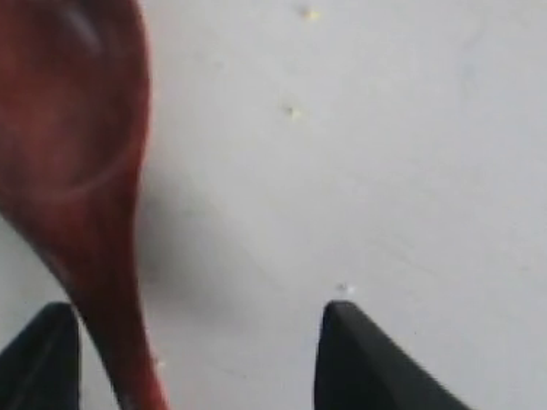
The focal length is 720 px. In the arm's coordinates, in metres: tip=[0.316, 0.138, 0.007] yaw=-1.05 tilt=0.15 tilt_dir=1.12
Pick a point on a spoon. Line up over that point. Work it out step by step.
Spoon: pixel (16, 42)
Going straight down, the gripper lands at: (205, 316)
Error right in the image ≈ -0.029 m
Error up in the image ≈ 0.051 m
Image right, in the arm's axes = (cos(yaw), sin(yaw)) = (cos(-1.05), sin(-1.05)) = (0.498, -0.867)
Image up, in the arm's axes = (-sin(yaw), cos(yaw)) = (0.867, 0.498)
Move = error right · image right + error up · image up = -0.029 · (0.498, -0.867) + 0.051 · (0.867, 0.498) = (0.030, 0.051) m
Target = tip + move = (0.316, 0.138) + (0.030, 0.051) = (0.346, 0.189) m
Length of the move = √(0.030² + 0.051²) = 0.059 m
Lined up before moving (within 0.02 m)? 0.059 ≥ 0.02, so no
